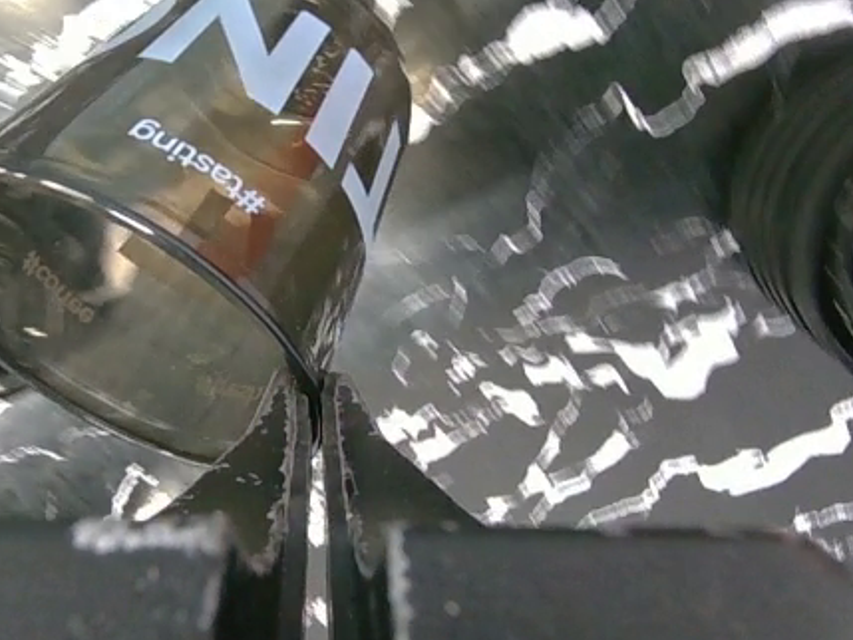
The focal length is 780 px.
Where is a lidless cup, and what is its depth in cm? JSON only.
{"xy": [166, 179], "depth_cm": 12.1}
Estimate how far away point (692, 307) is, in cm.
27.4
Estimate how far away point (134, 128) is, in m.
0.126
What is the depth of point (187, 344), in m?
0.175
